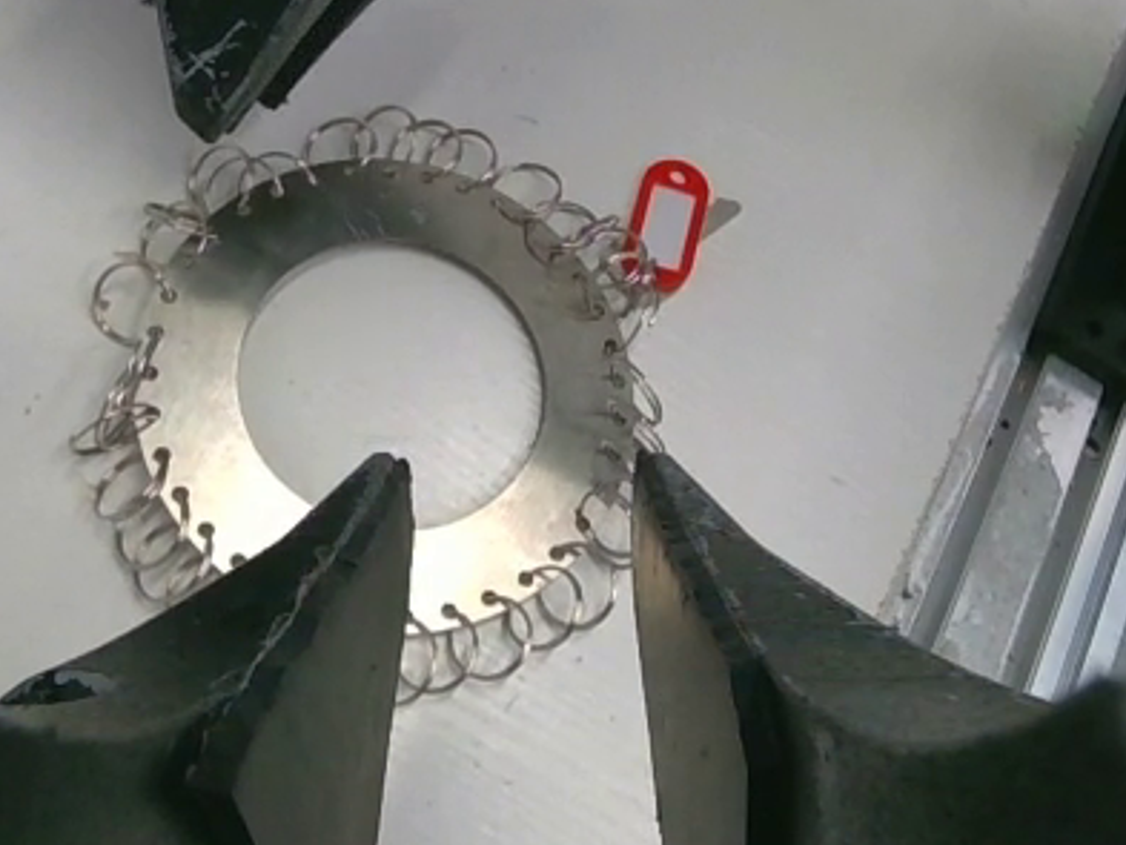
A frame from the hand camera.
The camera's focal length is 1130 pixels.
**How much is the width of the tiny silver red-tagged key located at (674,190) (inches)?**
About 0.9 inches across.

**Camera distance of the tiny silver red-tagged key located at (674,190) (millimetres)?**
It's roughly 364 millimetres from the lens.

